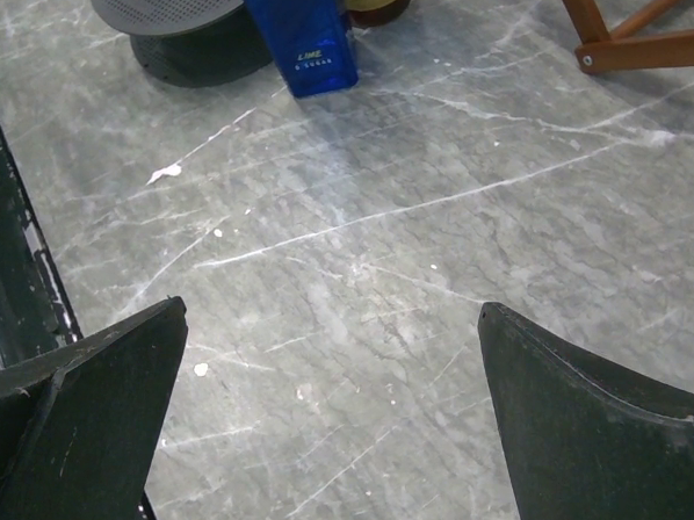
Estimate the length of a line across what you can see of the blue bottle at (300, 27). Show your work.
Physical span ~ 6.3 cm
Edge pixels: (264, 38), (346, 14)
Apparent span = sqrt((346 - 264)**2 + (38 - 14)**2) = 85 px
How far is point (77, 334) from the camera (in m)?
0.397
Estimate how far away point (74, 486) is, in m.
0.091
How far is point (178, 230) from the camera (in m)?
0.411
